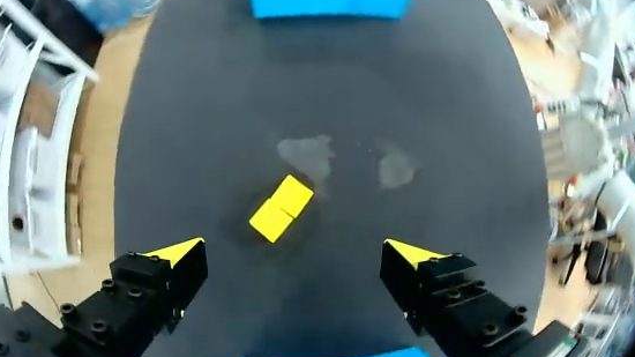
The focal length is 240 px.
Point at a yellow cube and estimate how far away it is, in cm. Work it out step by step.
Position in the image: (270, 221)
Opposite edges: (258, 211), (283, 231)
Size in the image = √((283 - 258)² + (231 - 211)²) = 32 px
Actual size ≈ 3.0 cm
Depth = focal length × actual size / size in the image = 240 × 3.0 / 32 = 22.5 cm
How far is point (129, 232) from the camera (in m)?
0.25
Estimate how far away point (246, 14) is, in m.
0.32
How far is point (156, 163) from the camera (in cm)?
26.6
